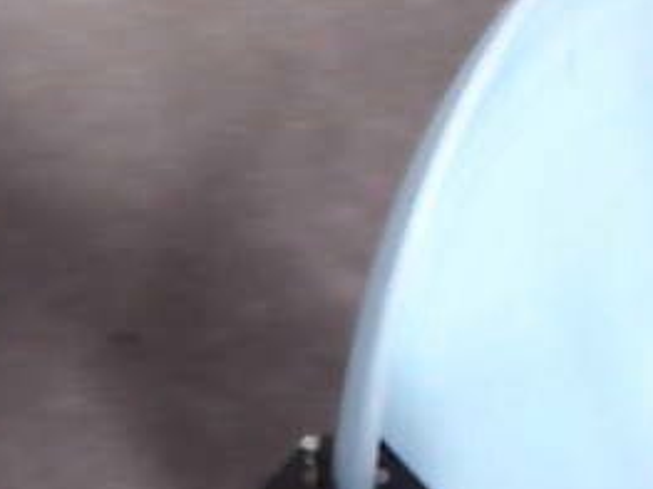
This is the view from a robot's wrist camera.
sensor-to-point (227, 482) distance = 11.3 inches
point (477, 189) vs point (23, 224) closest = Point (477, 189)
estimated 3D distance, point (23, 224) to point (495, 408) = 7.0 inches
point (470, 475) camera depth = 6.1 inches
